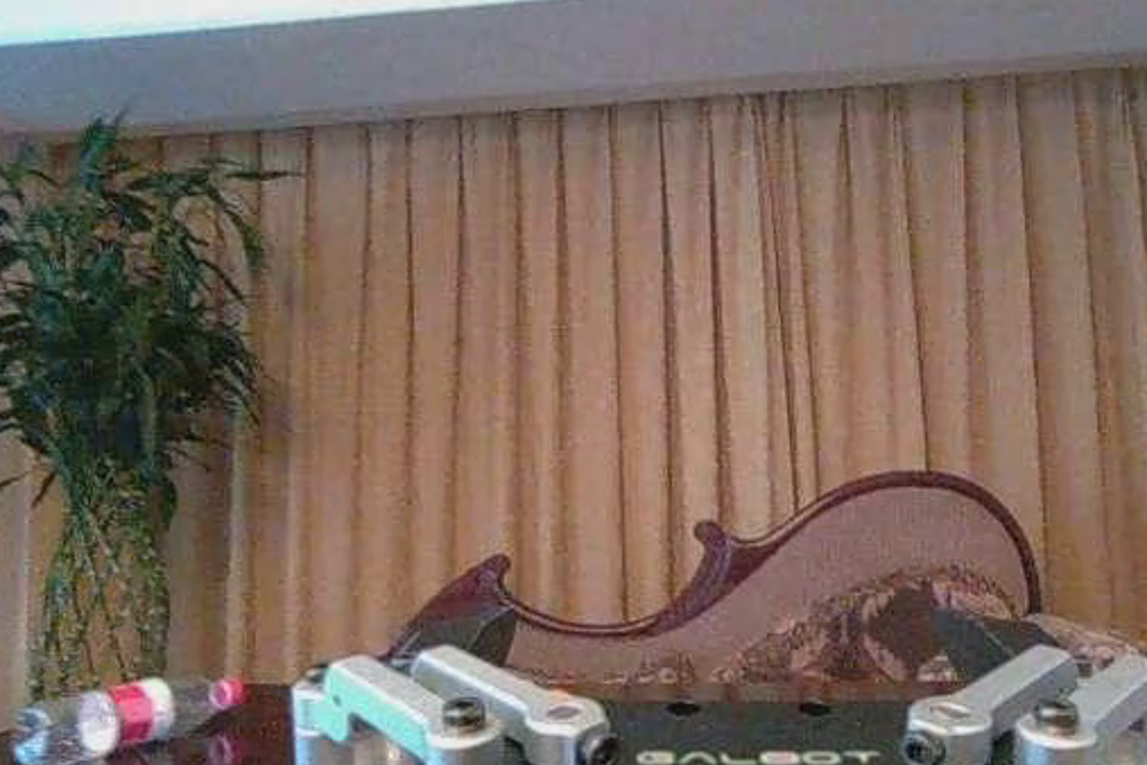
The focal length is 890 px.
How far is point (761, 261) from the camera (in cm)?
282.3
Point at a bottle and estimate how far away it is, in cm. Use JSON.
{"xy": [57, 732], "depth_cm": 80.8}
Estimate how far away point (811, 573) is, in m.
2.198
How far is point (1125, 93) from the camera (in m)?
2.834
